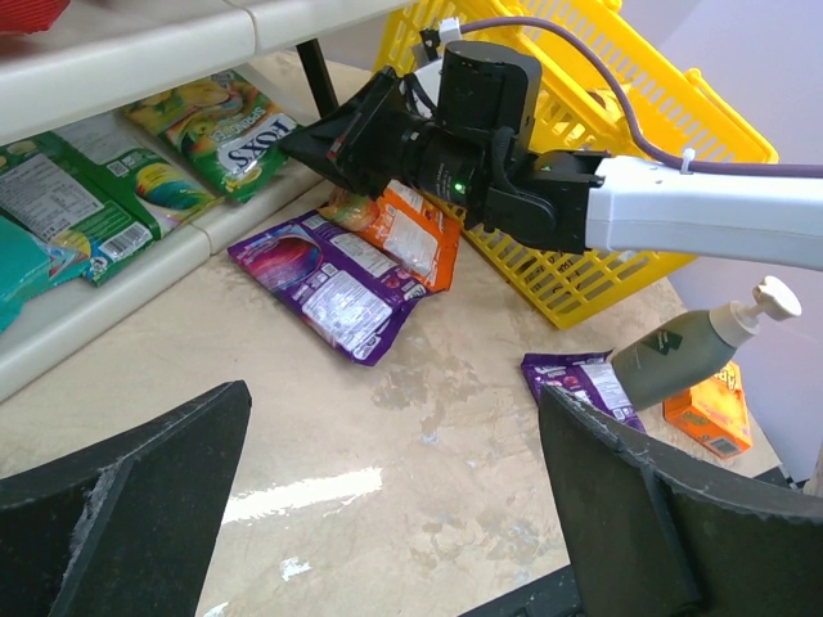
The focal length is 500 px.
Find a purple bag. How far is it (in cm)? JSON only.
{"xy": [336, 282], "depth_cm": 45.9}
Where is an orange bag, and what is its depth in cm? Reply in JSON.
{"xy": [401, 224], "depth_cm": 54.6}
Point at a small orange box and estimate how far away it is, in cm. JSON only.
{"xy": [710, 411], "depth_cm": 61.4}
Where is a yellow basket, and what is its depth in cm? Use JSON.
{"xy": [682, 115], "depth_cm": 66.3}
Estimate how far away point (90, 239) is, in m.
0.36
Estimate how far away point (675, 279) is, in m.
0.87
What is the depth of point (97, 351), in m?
0.36
